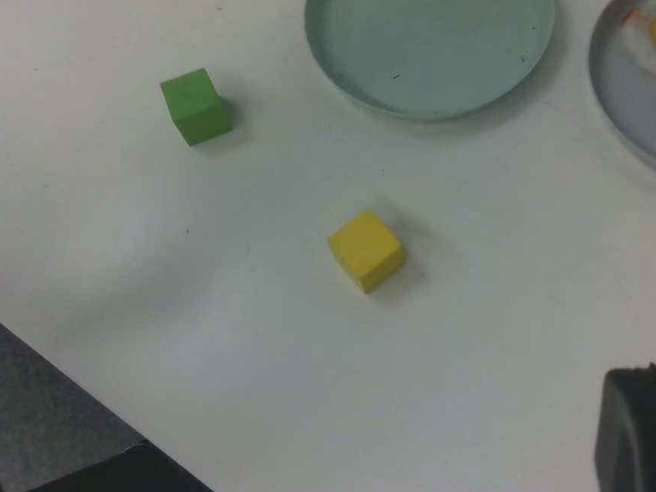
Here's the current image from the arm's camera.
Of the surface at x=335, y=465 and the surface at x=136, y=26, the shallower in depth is the surface at x=335, y=465.
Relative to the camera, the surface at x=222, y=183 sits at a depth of 51.4 cm.
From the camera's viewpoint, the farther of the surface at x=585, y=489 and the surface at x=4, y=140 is the surface at x=4, y=140.
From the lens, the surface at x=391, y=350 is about 44.9 cm away.
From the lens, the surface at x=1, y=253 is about 51.5 cm away.
